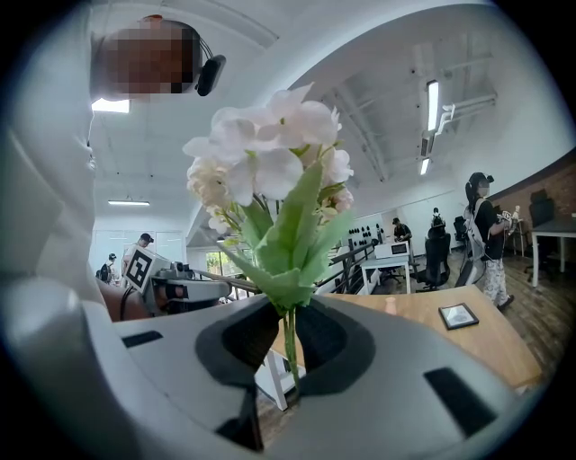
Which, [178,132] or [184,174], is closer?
[178,132]

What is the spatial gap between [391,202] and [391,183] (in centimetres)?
78.5

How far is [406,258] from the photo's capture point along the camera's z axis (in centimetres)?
171.9

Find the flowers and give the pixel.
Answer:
(271, 172)

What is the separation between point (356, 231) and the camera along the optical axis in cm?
714.5

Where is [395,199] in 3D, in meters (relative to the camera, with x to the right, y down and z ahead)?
(4.369, -1.221, 4.631)

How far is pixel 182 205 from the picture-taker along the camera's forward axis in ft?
13.710

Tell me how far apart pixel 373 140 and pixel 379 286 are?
3.442 m

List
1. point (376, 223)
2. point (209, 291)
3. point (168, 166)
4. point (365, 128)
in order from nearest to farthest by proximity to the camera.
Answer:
point (209, 291) < point (365, 128) < point (168, 166) < point (376, 223)

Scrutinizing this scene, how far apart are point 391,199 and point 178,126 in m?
7.000

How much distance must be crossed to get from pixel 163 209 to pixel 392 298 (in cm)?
594.4

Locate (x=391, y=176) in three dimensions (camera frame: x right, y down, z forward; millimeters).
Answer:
(4278, -2167, 4608)

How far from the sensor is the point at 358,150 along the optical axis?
315.0 cm

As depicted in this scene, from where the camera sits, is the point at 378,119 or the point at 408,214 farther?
the point at 408,214

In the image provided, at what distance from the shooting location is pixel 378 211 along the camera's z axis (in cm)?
523.3

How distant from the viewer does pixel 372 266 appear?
76.16 inches

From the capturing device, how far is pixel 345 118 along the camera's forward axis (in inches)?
79.90

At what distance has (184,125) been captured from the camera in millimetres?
1750
